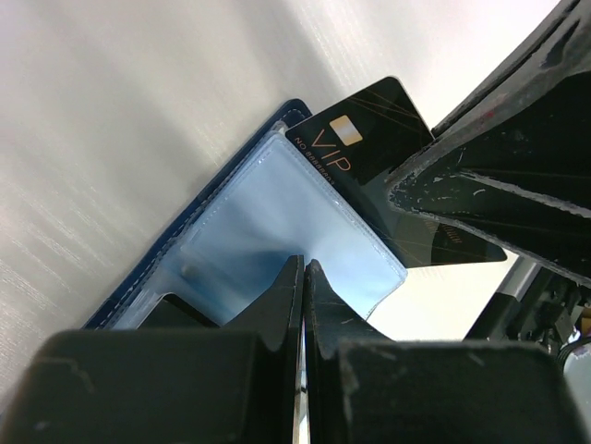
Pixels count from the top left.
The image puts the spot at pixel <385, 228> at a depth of 0.156 m.
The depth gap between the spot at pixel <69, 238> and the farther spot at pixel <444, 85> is 0.081 m.
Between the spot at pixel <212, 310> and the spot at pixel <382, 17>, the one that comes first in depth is the spot at pixel <212, 310>.
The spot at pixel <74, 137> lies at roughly 0.108 m from the camera.
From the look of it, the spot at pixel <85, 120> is 0.109 m from the camera.
